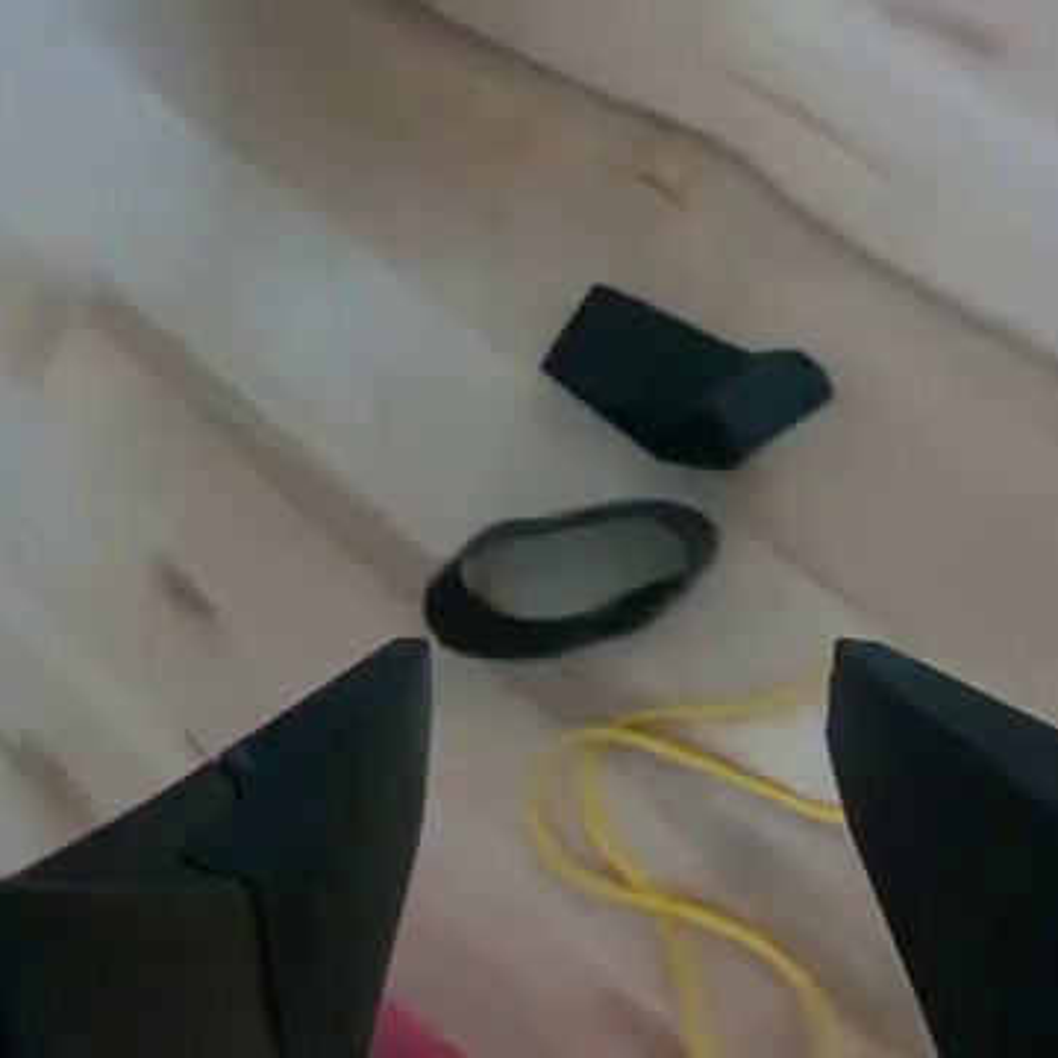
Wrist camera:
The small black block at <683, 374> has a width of 24 millimeters.
